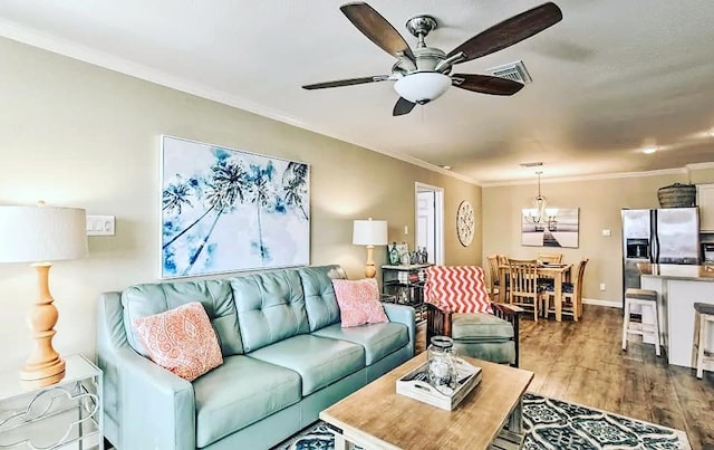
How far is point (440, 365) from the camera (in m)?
1.966
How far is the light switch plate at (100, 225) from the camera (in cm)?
231.4
